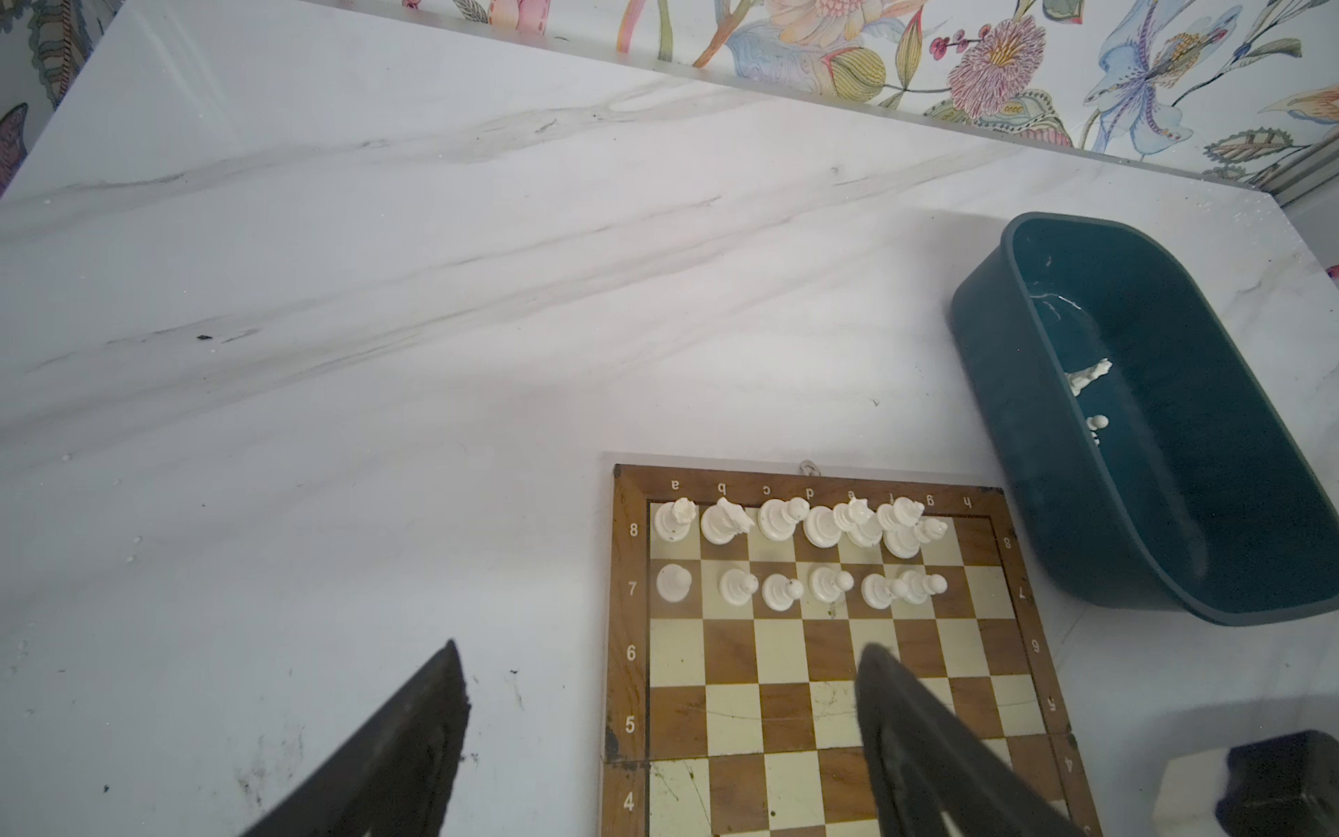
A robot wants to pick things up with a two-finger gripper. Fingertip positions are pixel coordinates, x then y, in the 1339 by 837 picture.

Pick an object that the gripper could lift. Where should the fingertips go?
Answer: [[777, 568], [778, 471]]

